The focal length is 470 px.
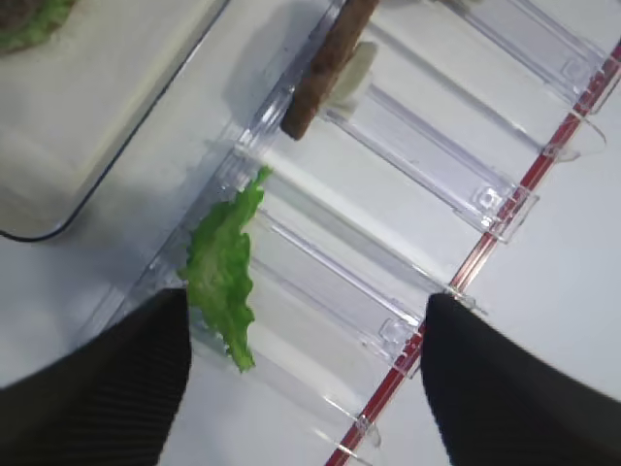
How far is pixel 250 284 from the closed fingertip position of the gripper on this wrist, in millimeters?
101

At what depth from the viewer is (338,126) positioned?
311 millimetres

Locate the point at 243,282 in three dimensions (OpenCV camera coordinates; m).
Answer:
(-0.032, 0.030, 0.219)

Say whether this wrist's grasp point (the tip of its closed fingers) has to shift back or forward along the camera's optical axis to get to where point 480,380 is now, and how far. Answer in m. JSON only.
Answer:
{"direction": "back", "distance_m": 0.035}

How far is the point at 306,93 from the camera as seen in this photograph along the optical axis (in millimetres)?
221

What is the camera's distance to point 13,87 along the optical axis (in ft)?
0.956

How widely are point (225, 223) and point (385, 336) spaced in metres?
0.138

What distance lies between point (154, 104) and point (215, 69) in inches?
1.75

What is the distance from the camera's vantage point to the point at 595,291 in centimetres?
32.8

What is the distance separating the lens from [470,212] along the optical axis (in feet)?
1.048

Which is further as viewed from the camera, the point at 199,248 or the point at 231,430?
the point at 231,430

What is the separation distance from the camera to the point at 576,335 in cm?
32.8

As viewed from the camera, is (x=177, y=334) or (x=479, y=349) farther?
(x=177, y=334)

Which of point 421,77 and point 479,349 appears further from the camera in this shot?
point 421,77

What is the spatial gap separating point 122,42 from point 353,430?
29.0 cm

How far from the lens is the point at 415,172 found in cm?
31.6

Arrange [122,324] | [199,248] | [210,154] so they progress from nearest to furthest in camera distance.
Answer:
[122,324], [199,248], [210,154]

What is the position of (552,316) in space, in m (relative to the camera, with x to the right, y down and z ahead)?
(0.164, 0.067, 0.326)

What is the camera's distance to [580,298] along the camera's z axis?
32.7 cm

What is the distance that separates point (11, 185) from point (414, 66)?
0.266 m

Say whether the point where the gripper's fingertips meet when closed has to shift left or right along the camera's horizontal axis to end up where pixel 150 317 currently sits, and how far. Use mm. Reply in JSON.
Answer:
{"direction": "left", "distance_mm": 33}

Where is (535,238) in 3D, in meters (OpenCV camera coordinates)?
(0.150, 0.013, 0.323)

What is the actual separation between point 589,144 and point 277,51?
0.716ft

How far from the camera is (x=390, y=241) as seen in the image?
31.6 centimetres

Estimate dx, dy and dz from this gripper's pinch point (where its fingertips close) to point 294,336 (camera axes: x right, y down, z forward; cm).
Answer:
(-1.2, 5.3, 19.1)

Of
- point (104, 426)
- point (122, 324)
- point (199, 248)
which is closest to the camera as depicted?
point (104, 426)
